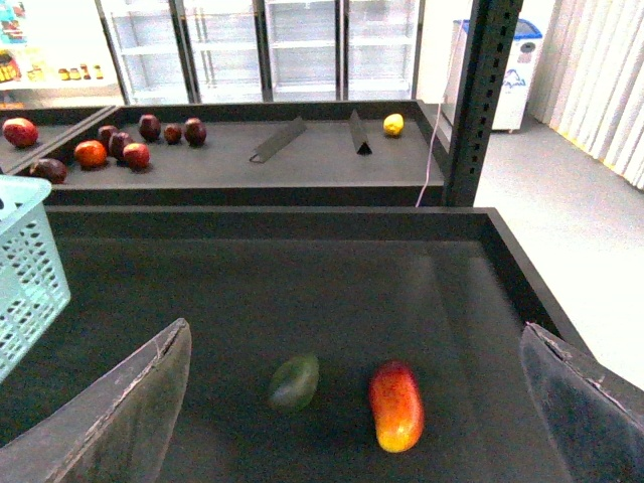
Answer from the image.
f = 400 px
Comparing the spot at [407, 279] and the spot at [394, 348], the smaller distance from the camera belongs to the spot at [394, 348].
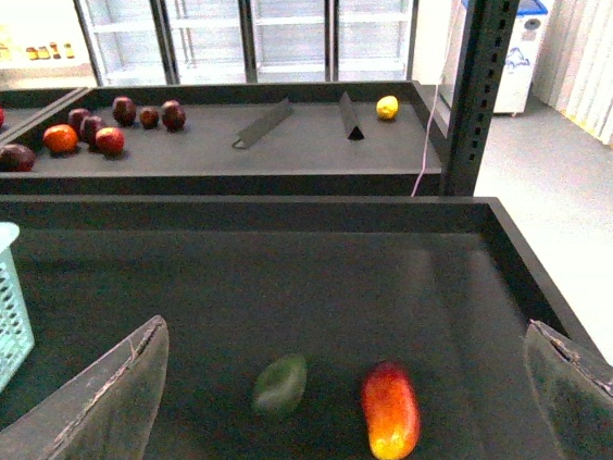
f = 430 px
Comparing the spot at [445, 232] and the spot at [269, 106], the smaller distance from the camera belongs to the spot at [445, 232].
